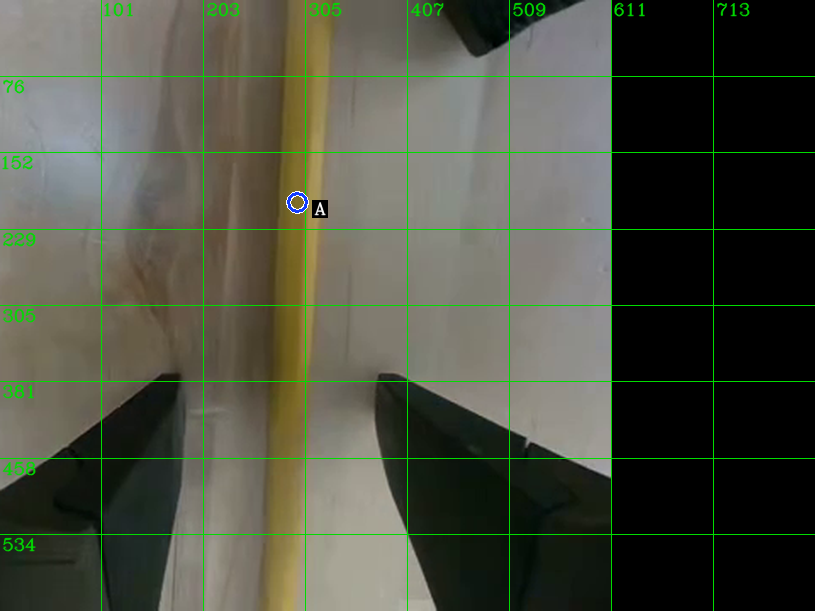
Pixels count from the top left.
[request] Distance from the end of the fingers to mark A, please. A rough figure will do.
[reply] 0.04 m
